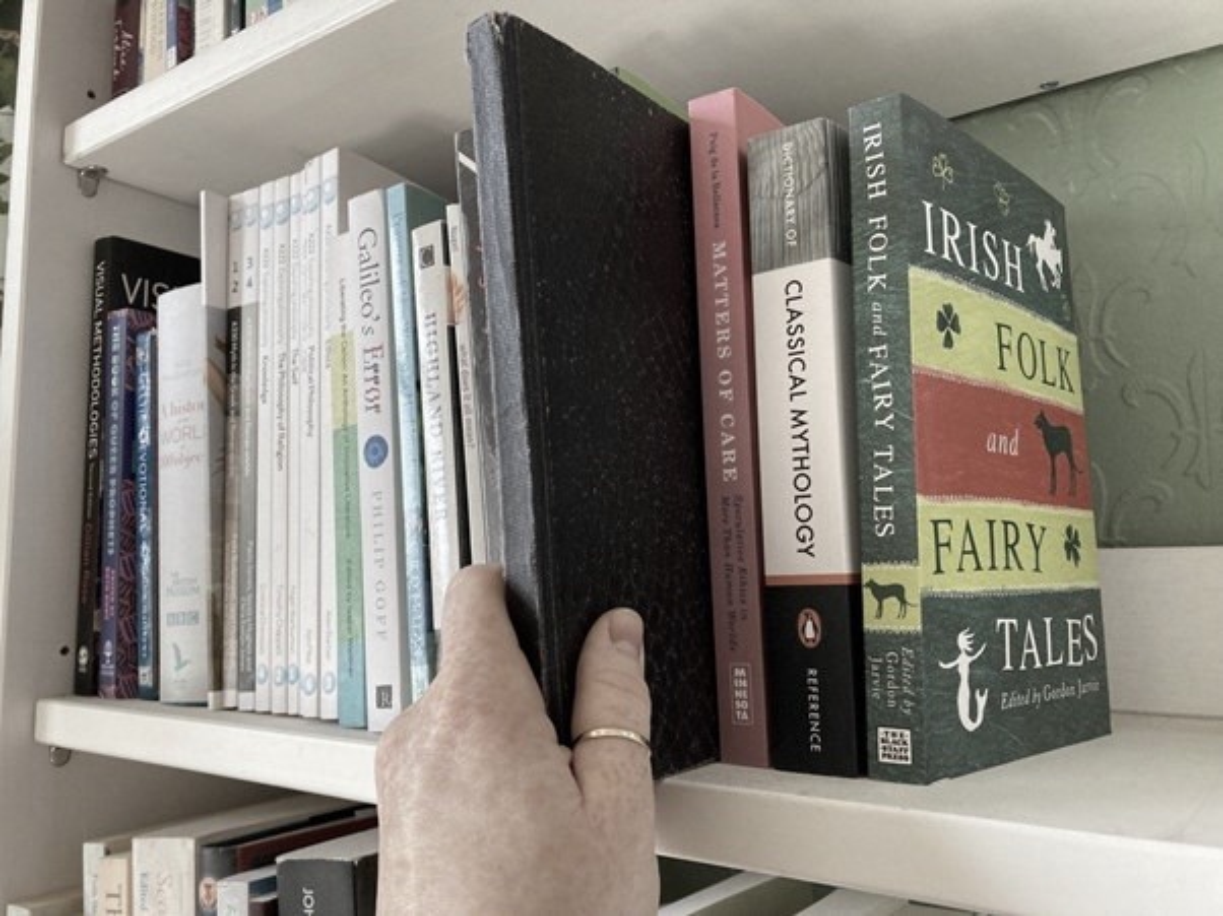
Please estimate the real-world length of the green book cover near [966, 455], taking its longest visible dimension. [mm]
About 205mm.
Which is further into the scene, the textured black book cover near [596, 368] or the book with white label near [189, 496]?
The book with white label.
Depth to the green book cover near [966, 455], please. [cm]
About 50.7cm.
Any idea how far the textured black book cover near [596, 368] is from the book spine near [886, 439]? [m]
About 0.092m.
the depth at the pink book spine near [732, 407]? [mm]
About 529mm.
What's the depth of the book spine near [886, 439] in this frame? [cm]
About 49.5cm.
